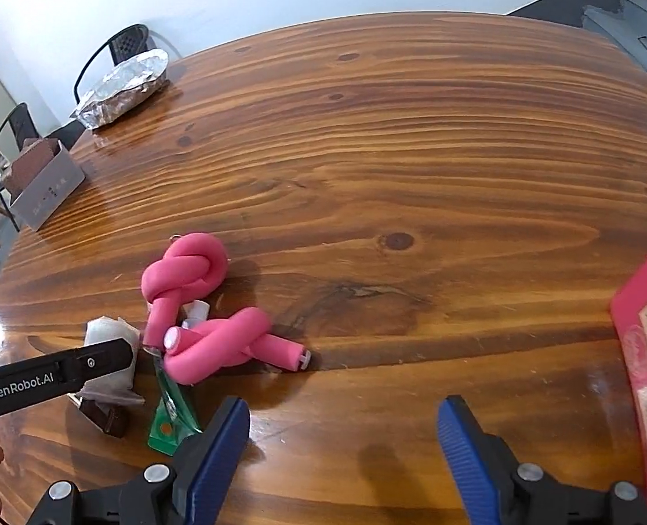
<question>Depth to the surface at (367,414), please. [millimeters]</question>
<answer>166</answer>
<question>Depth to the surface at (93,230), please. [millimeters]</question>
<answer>320</answer>
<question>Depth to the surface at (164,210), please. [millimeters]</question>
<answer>300</answer>
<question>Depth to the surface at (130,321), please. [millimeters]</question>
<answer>237</answer>
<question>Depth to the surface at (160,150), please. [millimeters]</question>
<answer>371</answer>
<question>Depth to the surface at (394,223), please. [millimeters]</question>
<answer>231</answer>
